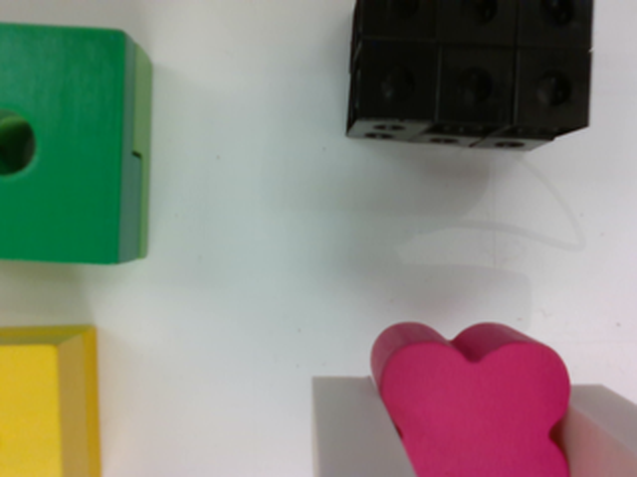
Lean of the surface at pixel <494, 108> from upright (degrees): 88
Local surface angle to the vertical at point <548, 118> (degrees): 87
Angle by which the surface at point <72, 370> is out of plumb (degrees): 2
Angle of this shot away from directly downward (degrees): 3
